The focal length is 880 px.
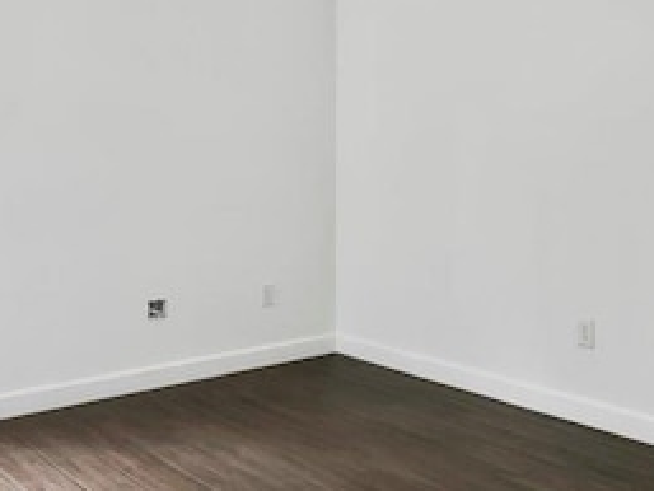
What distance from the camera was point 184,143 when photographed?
4.41m

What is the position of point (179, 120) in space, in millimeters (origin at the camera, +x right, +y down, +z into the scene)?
(-751, -637, 4378)

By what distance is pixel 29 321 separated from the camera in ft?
12.9

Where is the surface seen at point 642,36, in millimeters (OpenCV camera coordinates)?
(1286, -859, 3588)

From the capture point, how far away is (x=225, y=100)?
4.55 metres

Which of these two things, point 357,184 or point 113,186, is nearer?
point 113,186

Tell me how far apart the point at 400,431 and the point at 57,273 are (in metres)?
1.69

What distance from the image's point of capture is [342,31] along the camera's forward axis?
4.95m

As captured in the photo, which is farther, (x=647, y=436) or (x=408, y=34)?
(x=408, y=34)

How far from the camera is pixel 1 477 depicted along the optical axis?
10.7 ft

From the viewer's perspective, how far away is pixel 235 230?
184 inches

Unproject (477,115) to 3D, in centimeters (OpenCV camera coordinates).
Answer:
(72, -64, 425)

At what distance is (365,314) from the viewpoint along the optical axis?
16.4 ft

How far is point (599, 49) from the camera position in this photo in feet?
12.3

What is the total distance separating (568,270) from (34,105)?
2485 mm

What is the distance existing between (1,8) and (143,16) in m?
0.72

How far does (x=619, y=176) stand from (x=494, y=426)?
1.19 m

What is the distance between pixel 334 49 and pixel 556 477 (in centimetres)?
267

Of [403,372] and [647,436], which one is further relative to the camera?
[403,372]

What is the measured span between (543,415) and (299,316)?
1.51m

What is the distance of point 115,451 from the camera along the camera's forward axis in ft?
11.6
